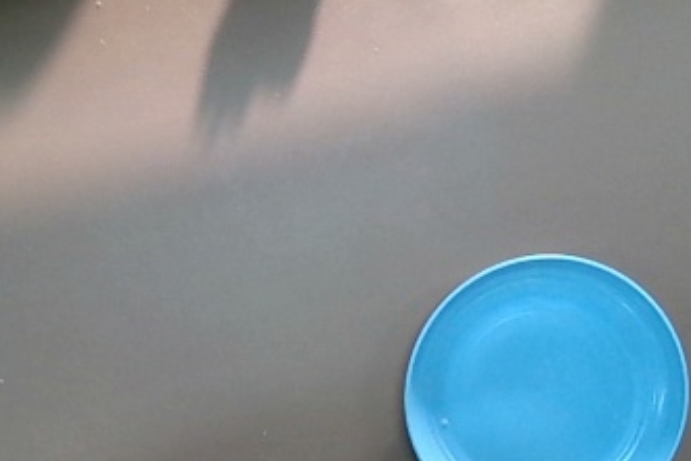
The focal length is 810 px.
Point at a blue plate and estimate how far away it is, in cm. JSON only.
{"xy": [549, 384], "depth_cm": 58.2}
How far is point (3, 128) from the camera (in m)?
0.579
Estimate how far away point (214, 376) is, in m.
0.589
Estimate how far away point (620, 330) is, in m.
0.573
